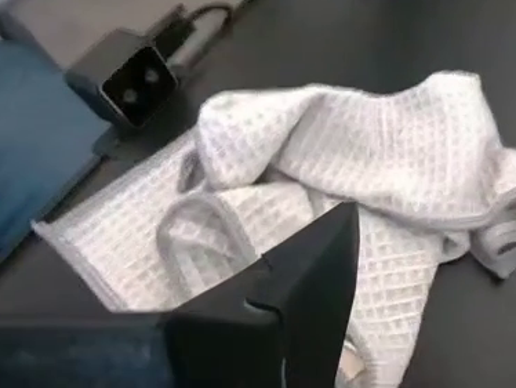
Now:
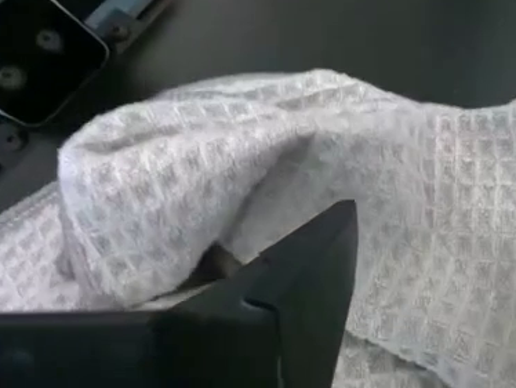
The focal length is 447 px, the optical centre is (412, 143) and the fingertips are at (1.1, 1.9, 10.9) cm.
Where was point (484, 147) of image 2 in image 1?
[407, 109]
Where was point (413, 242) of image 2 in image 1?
[376, 159]
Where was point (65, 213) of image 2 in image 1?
[201, 141]
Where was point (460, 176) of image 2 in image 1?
[396, 125]
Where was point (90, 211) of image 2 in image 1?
[218, 138]
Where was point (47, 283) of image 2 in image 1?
[175, 192]
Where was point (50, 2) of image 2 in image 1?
[156, 54]
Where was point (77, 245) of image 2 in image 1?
[207, 158]
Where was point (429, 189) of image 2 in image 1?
[381, 132]
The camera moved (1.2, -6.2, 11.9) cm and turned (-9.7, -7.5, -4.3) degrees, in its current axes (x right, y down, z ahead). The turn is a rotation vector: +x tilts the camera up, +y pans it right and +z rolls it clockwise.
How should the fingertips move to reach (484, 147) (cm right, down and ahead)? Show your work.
In image 1: (407, 109)
Lens distortion: small
Without the rotation = (407, 109) rotated by (9.7, 7.5, 4.3) degrees = (472, 32)
Parallax in y = 32 − 147 = -115 px
Pixels from centre = 32 − 143 = -111 px
Depth = (focal length × move down − pixels from centre × move ahead) ÷ parallax = (447 × (-6.2) − (-111) × 11.9) ÷ (-115) = (-2771.4 − (-1320.9)) ÷ (-115) = -1450.5 ÷ (-115) = 12.6 cm
Right of the camera = (x − centre x) × depth ÷ focal length = (484 − 412) × 12.6 ÷ 447 = 2.0 cm
Down from the camera = (y − centre y) × depth ÷ focal length = (147 − 143) × 12.6 ÷ 447 = 0.1 cm
Offset = (right, down, depth) − fingertips = (2.0, 0.1, 12.6) − (1.1, 1.9, 10.9) = (0.9, -1.8, 1.7) cm
If I closed now, would that point be between the fingertips? no
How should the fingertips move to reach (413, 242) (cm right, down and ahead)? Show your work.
In image 1: (376, 159)
Lens distortion: small
Without the rotation = (376, 159) rotated by (9.7, 7.5, 4.3) degrees = (436, 82)
Parallax in y = 82 − 242 = -160 px
Pixels from centre = 82 − 143 = -61 px
Depth = (focal length × move down − pixels from centre × move ahead) ÷ parallax = (447 × (-6.2) − (-61) × 11.9) ÷ (-160) = (-2771.4 − (-725.9)) ÷ (-160) = -2045.5 ÷ (-160) = 12.8 cm
Right of the camera = (x − centre x) × depth ÷ focal length = (413 − 412) × 12.8 ÷ 447 = 0.0 cm
Down from the camera = (y − centre y) × depth ÷ focal length = (242 − 143) × 12.8 ÷ 447 = 2.8 cm
Offset = (right, down, depth) − fingertips = (0.0, 2.8, 12.8) − (1.1, 1.9, 10.9) = (-1.1, 0.9, 1.9) cm
If I closed now, would that point be between the fingertips? maybe
